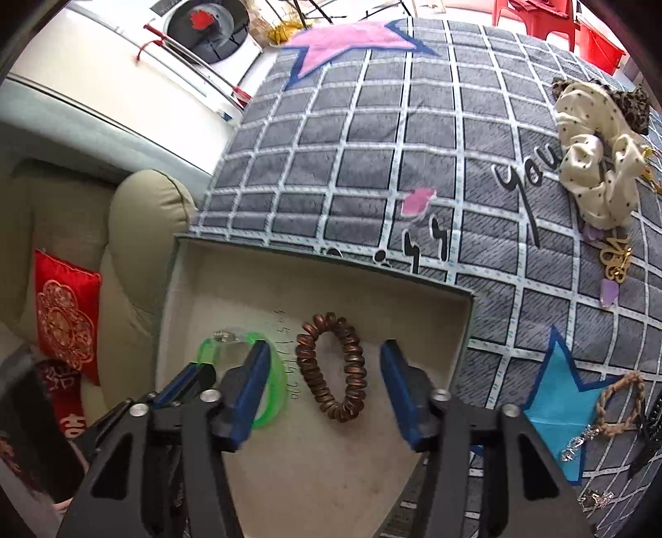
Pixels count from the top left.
depth from camera for the spot at [170, 308]
(Unit: cm)
18.8
Depth to the shallow beige tray at [414, 286], please. (Unit: cm)
11.7
From where this photo was taken, how far away is the spot at [276, 407] (cm)?
15.5
